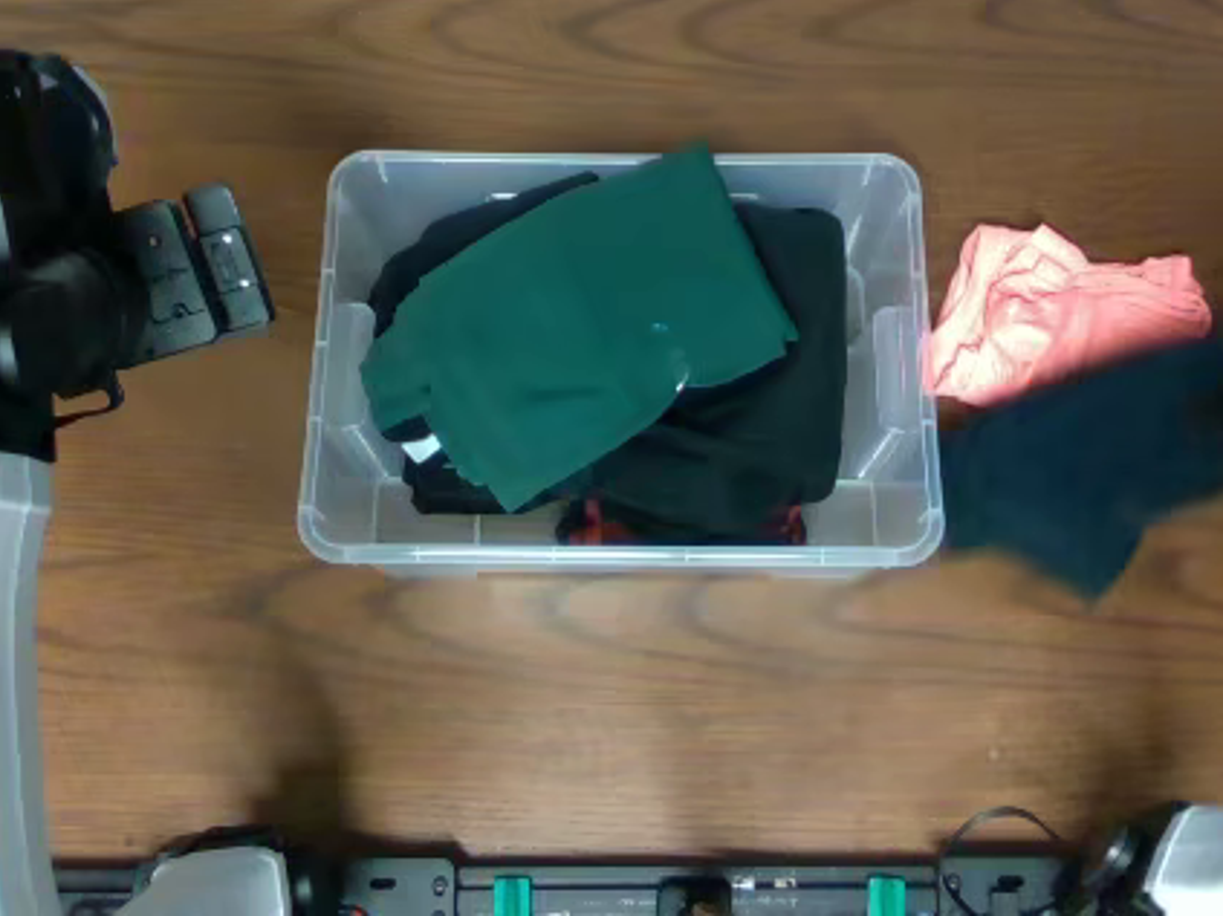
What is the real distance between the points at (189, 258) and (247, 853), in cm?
31.3
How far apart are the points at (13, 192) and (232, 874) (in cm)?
35.7
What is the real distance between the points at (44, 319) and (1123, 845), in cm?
59.3
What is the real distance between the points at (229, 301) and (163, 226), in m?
0.046
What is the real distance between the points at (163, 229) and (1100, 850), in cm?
57.9
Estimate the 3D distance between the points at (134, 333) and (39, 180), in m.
0.098
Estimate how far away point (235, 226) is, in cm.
59.4
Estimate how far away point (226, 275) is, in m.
0.592
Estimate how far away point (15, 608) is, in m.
0.414
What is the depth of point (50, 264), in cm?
49.4
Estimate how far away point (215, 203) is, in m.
0.593
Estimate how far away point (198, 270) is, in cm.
57.1
